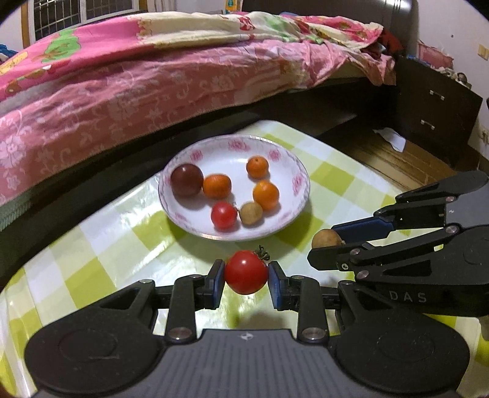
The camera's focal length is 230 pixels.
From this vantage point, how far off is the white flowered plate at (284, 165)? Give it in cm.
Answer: 30.8 cm.
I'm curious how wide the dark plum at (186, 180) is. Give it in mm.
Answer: 41 mm.
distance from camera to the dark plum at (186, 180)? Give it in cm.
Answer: 26.1 cm.
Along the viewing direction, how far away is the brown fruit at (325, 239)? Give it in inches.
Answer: 6.8 in.
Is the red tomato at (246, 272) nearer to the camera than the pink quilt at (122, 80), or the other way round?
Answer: The red tomato.
